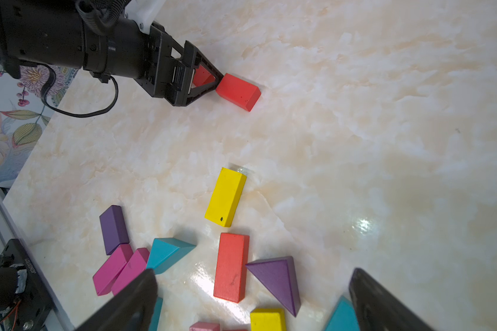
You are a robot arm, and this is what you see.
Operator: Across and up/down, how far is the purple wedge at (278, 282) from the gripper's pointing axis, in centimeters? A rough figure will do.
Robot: right: 2 / down: 7
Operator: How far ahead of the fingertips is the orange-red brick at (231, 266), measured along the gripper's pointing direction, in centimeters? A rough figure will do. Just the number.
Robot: 8
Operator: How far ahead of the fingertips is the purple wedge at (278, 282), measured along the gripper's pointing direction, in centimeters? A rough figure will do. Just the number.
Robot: 5
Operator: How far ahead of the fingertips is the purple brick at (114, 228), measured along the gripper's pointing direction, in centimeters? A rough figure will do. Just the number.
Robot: 15
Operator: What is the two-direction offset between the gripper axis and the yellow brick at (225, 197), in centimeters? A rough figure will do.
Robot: left: 3 / down: 4
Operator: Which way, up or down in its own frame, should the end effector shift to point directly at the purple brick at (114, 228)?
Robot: down
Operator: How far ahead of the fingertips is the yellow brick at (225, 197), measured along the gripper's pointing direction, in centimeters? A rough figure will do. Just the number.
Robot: 13
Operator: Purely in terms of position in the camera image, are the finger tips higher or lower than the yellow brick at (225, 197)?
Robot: lower
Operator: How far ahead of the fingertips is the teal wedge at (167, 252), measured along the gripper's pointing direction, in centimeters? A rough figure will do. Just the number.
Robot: 10
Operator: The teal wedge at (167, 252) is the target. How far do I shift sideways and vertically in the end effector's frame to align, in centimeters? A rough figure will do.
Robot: left: 10 / down: 9
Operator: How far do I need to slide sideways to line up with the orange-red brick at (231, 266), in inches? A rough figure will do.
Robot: left: 1
